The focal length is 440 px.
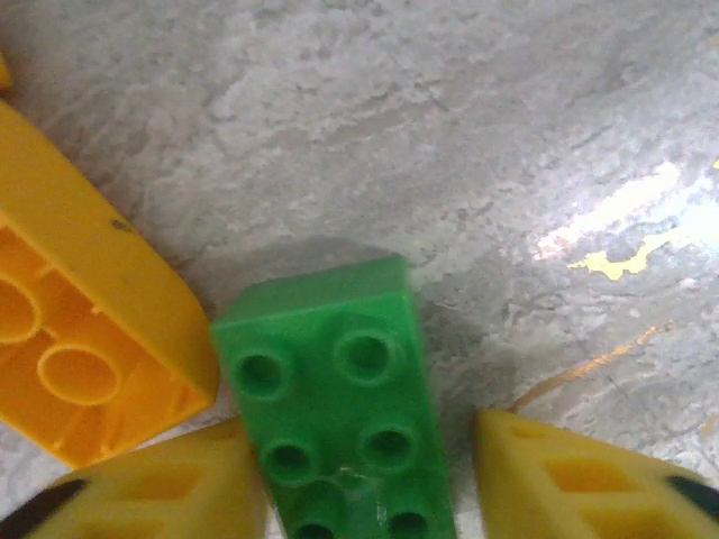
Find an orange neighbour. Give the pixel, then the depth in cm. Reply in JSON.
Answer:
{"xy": [79, 359], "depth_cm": 7.2}

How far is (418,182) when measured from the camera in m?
0.078

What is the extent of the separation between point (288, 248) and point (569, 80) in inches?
2.22

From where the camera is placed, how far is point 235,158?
0.079 metres

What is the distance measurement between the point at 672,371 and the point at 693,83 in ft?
0.175

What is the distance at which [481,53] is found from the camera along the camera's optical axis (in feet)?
0.234

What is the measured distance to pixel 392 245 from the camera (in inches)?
3.23

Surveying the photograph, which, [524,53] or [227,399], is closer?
[524,53]

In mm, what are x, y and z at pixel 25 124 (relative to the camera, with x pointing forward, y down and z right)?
(67, -23, -52)

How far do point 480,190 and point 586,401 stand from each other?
0.162ft

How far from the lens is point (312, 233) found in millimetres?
82

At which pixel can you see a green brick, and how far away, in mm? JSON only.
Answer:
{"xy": [343, 417], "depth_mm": 71}

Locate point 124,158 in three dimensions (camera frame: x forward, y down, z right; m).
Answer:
(0.080, -0.020, -0.044)

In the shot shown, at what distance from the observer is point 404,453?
0.231ft

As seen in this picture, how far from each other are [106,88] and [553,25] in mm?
76

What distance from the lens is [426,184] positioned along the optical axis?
7.8 centimetres

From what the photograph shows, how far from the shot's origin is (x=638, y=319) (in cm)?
8.4

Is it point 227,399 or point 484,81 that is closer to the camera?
point 484,81
